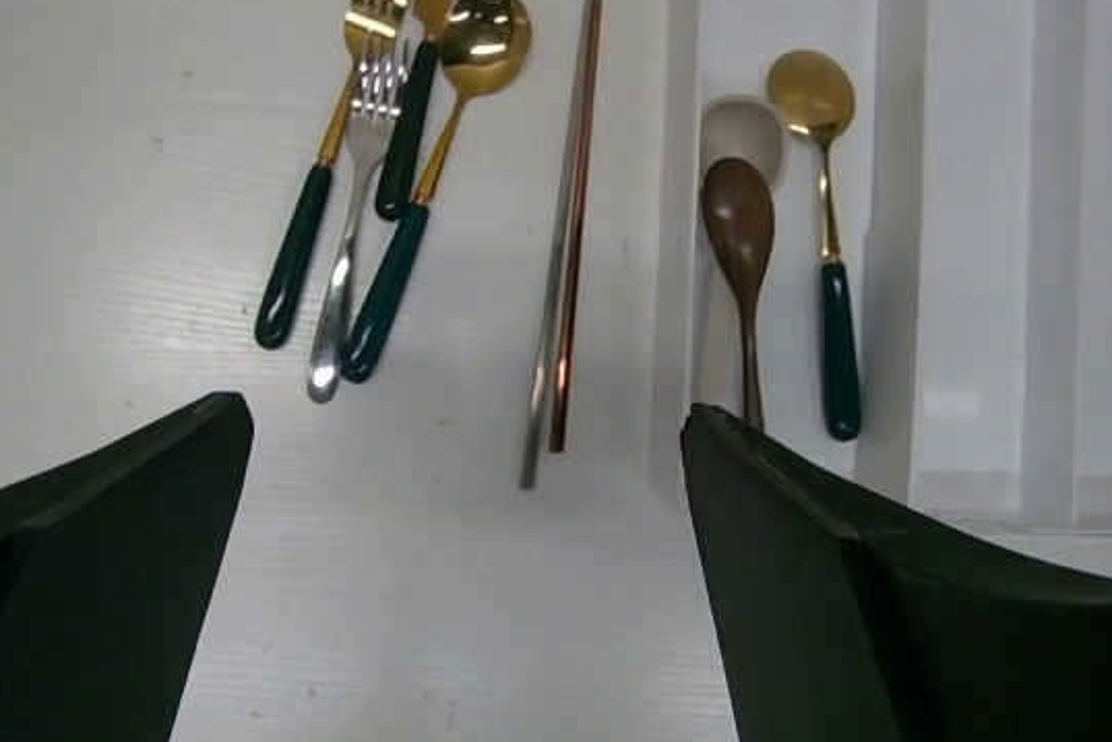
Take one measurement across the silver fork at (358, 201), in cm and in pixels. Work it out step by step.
Physical size ≈ 16.3 cm
Opposite edges: (324, 401), (387, 40)
Apparent size = √((387 − 324)² + (401 − 40)²) = 366 px
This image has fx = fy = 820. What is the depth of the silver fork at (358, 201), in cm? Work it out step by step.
Depth = focal length × physical size / apparent size = 820 × 16.3 / 366 = 36.5 cm
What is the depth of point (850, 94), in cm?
37.6
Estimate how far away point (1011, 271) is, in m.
0.387
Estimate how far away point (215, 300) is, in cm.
35.8
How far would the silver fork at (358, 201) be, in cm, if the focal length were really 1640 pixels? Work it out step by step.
Depth = focal length × physical size / apparent size = 1640 × 16.3 / 366 = 73.0 cm
